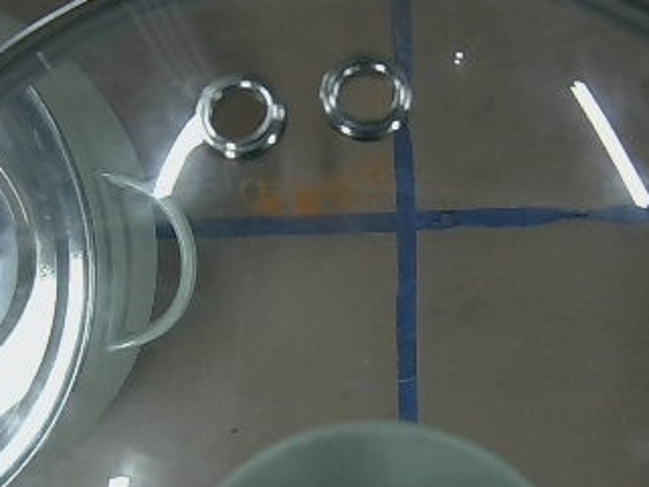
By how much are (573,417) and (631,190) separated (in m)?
0.12

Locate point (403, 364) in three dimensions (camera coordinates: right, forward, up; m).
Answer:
(0.042, 0.492, -0.064)

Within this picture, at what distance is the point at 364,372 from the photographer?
49.1 cm

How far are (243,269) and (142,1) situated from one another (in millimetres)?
306

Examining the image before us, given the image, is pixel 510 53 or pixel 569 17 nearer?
pixel 569 17

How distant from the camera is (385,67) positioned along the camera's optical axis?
451 mm

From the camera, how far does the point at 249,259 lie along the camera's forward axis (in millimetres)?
487

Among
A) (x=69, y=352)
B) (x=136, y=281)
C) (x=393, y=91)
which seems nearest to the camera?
(x=69, y=352)

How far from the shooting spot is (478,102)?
478 millimetres

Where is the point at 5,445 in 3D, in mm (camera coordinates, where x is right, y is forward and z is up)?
(-128, 368, -81)

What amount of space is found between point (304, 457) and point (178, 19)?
94 mm

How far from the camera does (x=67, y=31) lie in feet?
0.61

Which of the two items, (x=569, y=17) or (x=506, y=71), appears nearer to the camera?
(x=569, y=17)

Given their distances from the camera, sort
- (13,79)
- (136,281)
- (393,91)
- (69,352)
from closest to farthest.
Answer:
1. (13,79)
2. (69,352)
3. (136,281)
4. (393,91)

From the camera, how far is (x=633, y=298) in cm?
48.8

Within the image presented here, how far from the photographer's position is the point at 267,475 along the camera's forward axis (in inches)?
6.17

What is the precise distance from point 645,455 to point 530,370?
0.254ft

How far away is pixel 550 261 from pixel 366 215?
0.323 ft

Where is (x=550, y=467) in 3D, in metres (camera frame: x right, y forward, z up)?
(0.121, 0.495, -0.120)

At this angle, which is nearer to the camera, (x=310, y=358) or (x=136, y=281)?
(x=136, y=281)

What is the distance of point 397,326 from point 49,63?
0.33 m

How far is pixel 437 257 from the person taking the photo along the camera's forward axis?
0.49 metres

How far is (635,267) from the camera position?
0.49m
